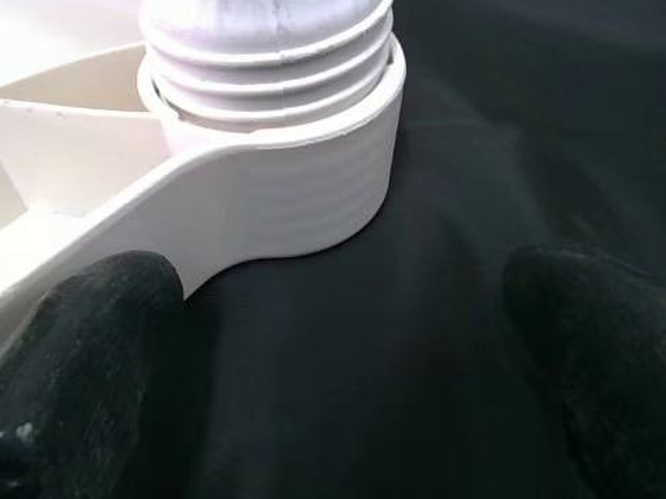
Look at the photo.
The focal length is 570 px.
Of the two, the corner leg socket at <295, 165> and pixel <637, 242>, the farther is pixel <637, 242>.
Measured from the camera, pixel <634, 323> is 2.8 in away.
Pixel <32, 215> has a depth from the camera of 5.7 in.
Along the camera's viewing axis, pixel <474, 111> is 6.5 in out.
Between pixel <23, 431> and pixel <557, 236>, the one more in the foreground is pixel <23, 431>.
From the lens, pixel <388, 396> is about 4.3 in away.
